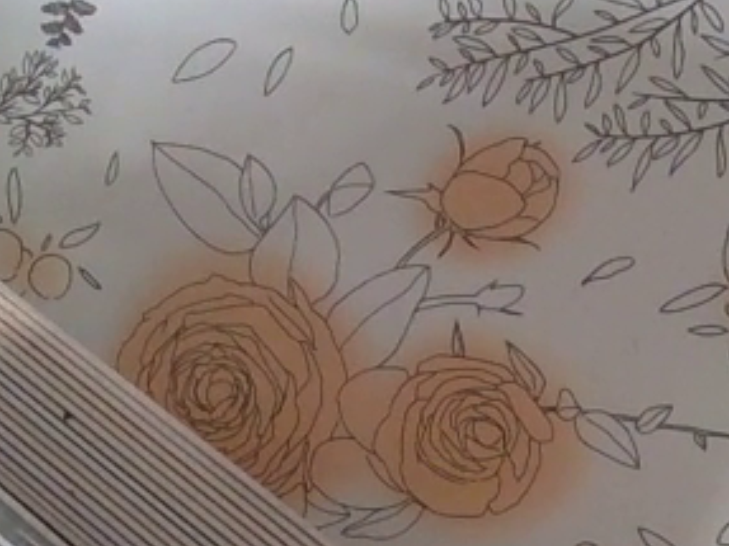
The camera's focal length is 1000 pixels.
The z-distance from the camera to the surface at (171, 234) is 17.3 centimeters.
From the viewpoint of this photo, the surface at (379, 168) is 16.6 centimeters away.
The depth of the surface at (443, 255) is 16.2 centimeters.
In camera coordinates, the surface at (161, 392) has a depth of 17.1 centimeters.
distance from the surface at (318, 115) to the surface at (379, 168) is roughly 1.4 centimeters
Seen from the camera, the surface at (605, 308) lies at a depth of 15.6 centimeters.
